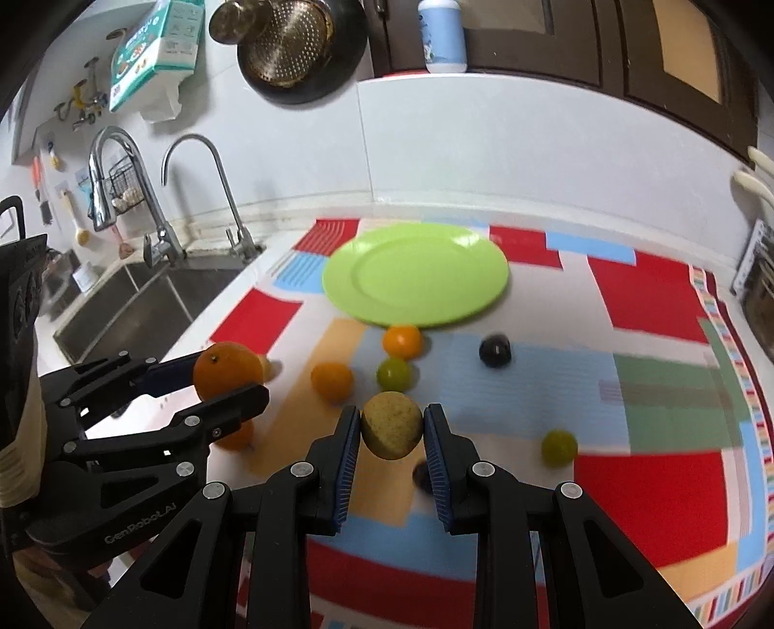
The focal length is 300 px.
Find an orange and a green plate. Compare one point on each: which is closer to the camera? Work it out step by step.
Orange: pixel (401, 341), depth ≈ 24.5 cm
Green plate: pixel (404, 274), depth ≈ 34.9 cm
Comparison: 24.5 < 34.9
Closer: orange
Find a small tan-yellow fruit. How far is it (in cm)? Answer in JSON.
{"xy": [391, 424], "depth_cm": 11.1}
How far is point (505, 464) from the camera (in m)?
0.181
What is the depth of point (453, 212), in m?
0.409
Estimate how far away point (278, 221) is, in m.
0.509
